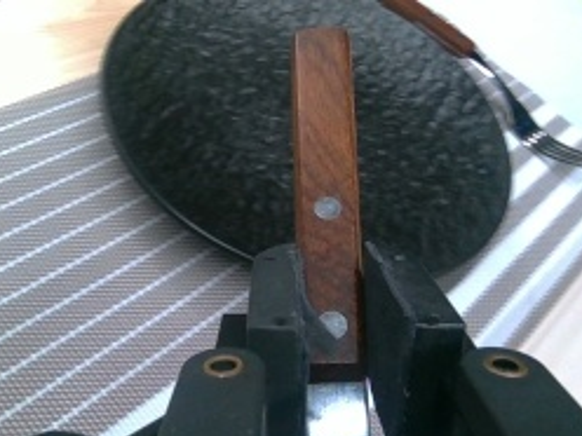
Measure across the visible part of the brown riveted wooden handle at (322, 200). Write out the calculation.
Actual span ~ 1.3 cm
Edges: (297, 201), (358, 199)
Span in pixels = sqrt((358 - 297)**2 + (201 - 199)**2) = 61 px
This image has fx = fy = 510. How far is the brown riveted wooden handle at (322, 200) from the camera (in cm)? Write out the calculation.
Depth = focal length * actual span / span in pixels = 510 * 1.3 / 61 = 10.9 cm
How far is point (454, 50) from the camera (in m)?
0.321
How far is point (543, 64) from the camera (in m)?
0.364
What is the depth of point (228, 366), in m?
0.074
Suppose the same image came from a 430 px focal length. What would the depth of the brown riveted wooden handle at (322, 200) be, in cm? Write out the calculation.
Depth = focal length * actual span / span in pixels = 430 * 1.3 / 61 = 9.2 cm
